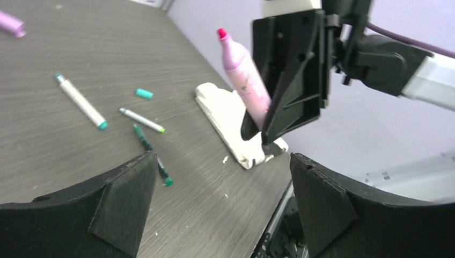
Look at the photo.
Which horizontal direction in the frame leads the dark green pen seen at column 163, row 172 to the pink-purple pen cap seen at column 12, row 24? Left.
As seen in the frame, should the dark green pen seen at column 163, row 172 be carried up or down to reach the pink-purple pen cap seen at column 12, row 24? Up.
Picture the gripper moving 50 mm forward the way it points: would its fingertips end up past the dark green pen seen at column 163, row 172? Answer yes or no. No.
